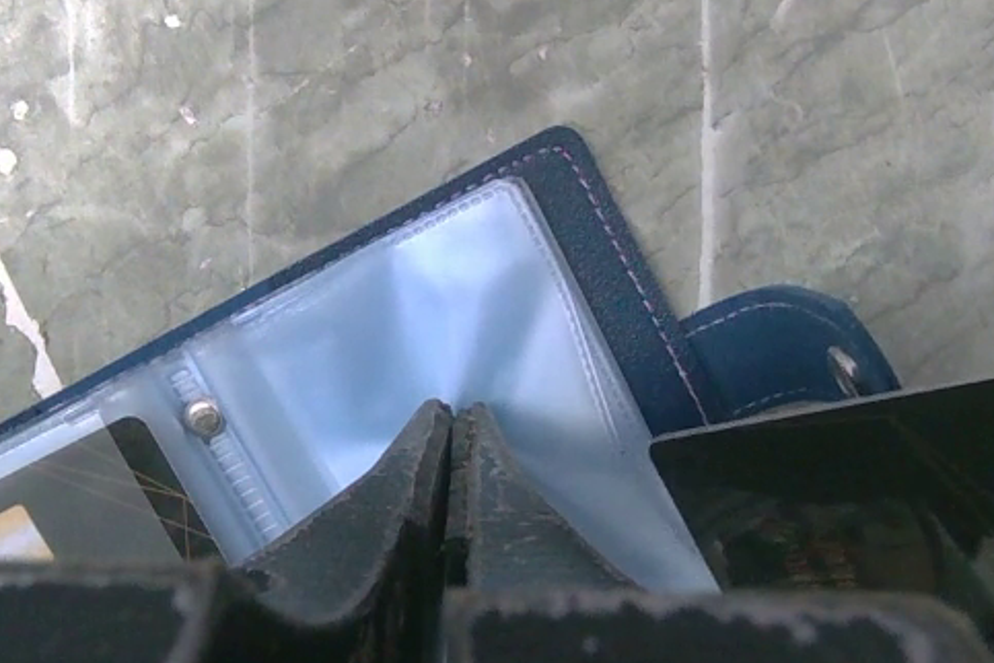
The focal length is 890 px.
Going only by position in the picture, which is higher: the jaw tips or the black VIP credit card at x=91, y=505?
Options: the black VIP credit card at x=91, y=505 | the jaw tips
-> the jaw tips
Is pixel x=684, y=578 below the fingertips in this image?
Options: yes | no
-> yes
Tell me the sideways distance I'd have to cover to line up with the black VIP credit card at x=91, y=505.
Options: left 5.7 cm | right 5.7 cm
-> left 5.7 cm
